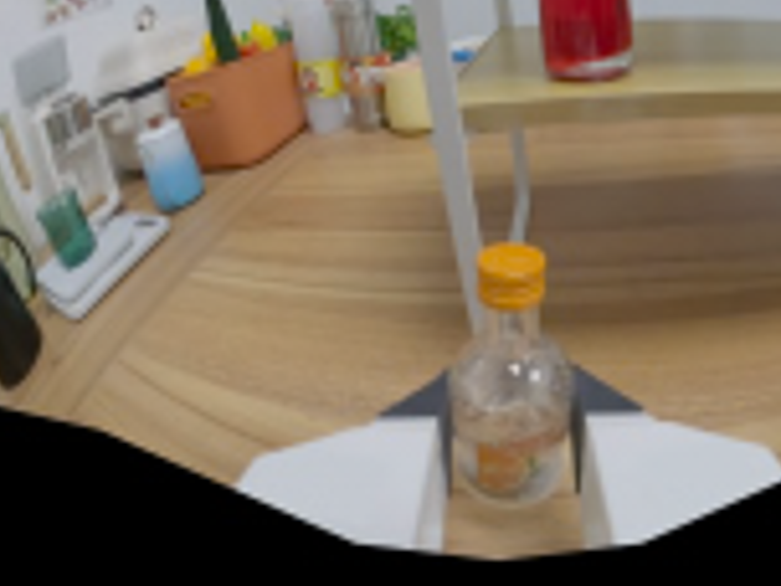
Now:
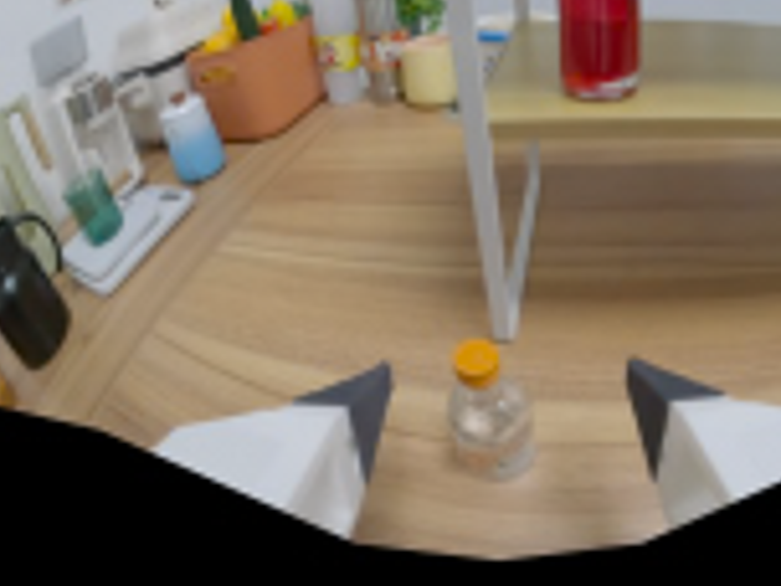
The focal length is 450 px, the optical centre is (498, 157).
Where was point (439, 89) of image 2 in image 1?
[423, 114]
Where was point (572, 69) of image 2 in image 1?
[556, 45]
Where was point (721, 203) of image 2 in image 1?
[727, 214]
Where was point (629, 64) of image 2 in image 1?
[618, 40]
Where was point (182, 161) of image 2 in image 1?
[158, 186]
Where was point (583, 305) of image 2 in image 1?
[580, 331]
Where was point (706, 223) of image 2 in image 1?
[712, 236]
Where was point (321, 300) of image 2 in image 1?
[290, 330]
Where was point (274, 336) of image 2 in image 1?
[240, 367]
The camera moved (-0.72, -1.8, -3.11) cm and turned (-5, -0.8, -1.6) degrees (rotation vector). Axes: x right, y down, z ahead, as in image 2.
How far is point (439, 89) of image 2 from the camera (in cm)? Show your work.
Match in image 1: (423, 114)
Lens distortion: small
Corrected for the turn = (423, 114) rotated by (5, 0.8, 1.6) degrees = (430, 72)
Parallax in y = 72 - 89 = -17 px
Pixels from centre = 72 - 157 = -85 px
Depth = (focal length × move down - pixels from centre × move ahead) / parallax = (450 × (-1.8) - (-85) × (-3.11)) / (-17) = (-810 - 264.35) / (-17) = -1074.35 / (-17) = 63.2 cm
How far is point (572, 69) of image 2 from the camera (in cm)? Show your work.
Match in image 1: (556, 45)
Lens distortion: small
Corrected for the turn = (556, 45) rotated by (5, 0.8, 1.6) degrees = (568, 4)
Parallax in y = 4 - 69 = -65 px
Pixels from centre = 4 - 157 = -153 px
Depth = (focal length × move down - pixels from centre × move ahead) / parallax = (450 × (-1.8) - (-153) × (-3.11)) / (-65) = (-810 - 475.83) / (-65) = -1285.83 / (-65) = 19.8 cm
